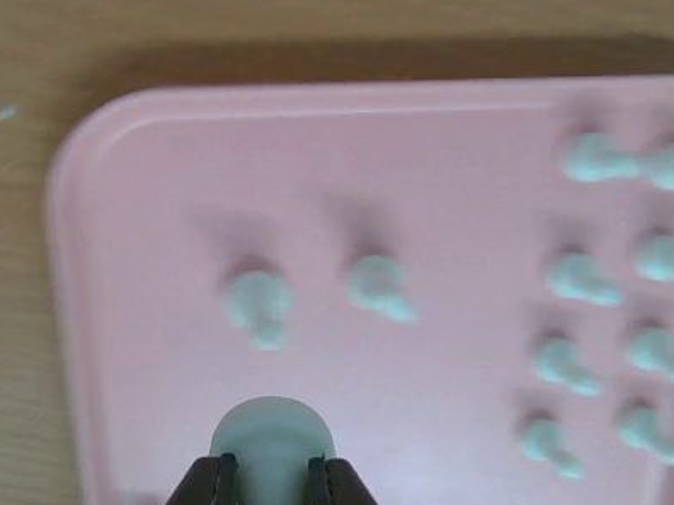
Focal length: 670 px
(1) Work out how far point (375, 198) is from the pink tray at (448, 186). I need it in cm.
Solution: They're about 2.4 centimeters apart.
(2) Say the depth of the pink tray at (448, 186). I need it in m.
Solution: The depth is 0.220 meters.
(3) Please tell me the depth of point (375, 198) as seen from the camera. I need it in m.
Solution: It's about 0.216 meters away.
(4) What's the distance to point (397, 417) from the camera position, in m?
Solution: About 0.240 meters.
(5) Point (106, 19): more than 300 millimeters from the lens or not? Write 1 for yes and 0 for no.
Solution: 0
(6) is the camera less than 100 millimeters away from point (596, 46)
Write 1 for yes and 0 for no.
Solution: 0
